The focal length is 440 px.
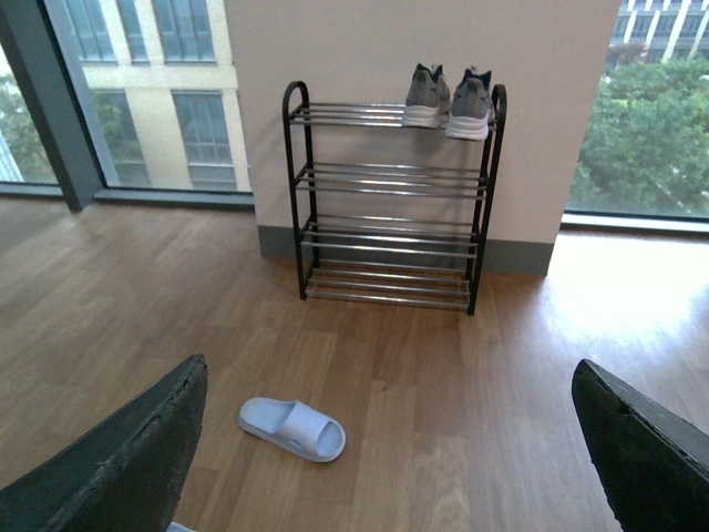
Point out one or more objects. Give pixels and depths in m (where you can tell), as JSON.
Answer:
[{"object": "slide", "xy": [294, 428], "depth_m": 0.774}, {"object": "rack", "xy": [388, 212]}]

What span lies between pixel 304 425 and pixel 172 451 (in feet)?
2.408

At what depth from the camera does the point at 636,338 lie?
1.047 meters

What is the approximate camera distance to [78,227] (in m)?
1.513

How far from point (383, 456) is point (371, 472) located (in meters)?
0.040

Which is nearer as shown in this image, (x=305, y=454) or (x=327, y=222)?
(x=305, y=454)

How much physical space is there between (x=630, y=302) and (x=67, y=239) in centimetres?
171.4

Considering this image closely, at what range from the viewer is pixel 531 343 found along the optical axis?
3.370 ft

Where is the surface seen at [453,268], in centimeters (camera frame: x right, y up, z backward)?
(29.3, 0.8, -131.4)

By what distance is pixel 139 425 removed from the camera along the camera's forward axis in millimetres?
74

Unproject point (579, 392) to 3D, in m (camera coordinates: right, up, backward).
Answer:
(0.049, -0.026, -0.096)

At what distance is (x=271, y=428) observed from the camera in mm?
801

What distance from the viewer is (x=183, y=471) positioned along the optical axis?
8.9 centimetres

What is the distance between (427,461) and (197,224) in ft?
3.715

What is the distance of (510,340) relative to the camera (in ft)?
3.390

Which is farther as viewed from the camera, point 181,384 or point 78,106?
point 78,106

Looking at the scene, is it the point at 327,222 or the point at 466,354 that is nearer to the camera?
the point at 466,354

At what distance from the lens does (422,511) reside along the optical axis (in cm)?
69.9
